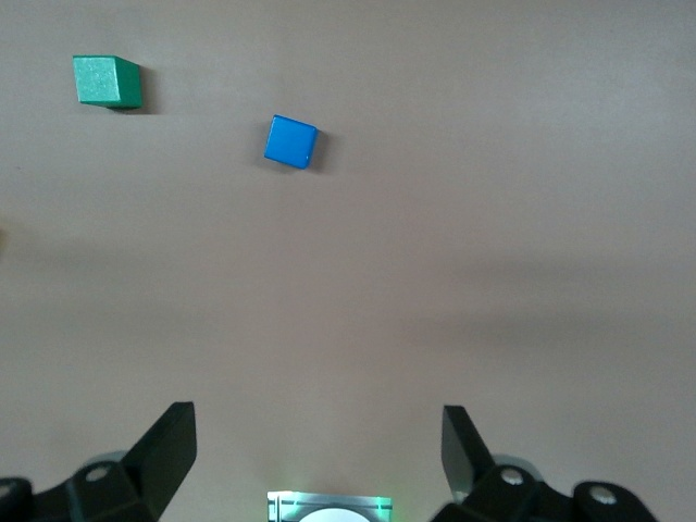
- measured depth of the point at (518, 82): 50.2 cm
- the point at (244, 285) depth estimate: 56.7 cm
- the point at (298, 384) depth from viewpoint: 59.9 cm
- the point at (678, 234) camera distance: 54.0 cm
